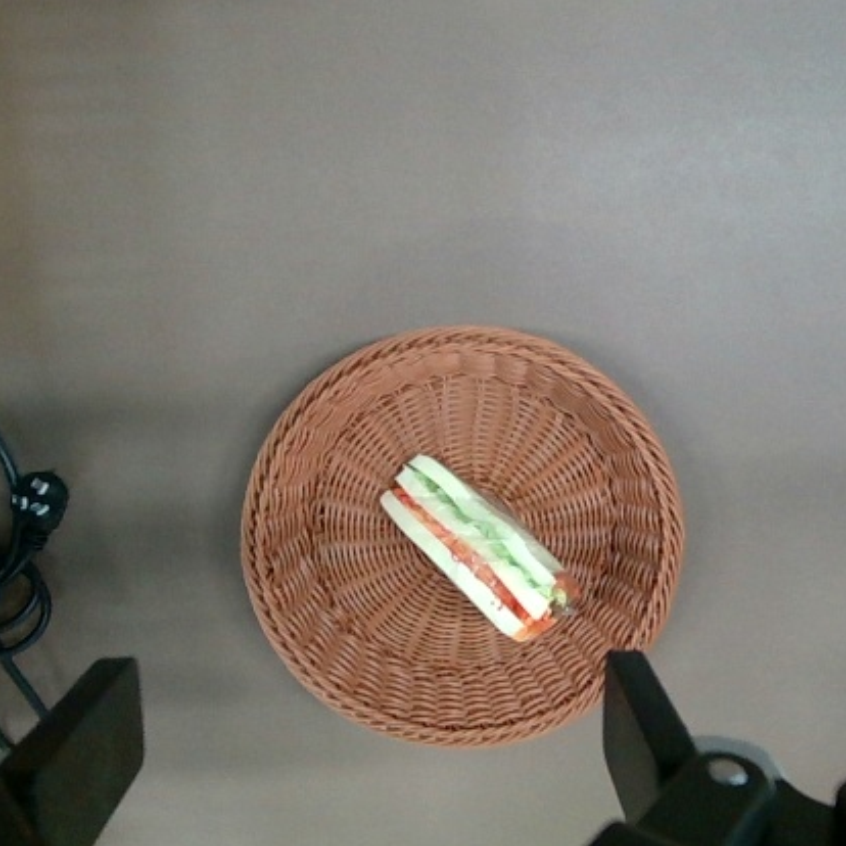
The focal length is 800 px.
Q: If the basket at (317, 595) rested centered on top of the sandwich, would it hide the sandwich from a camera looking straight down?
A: Yes.
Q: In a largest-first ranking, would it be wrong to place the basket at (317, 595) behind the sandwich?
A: Yes.
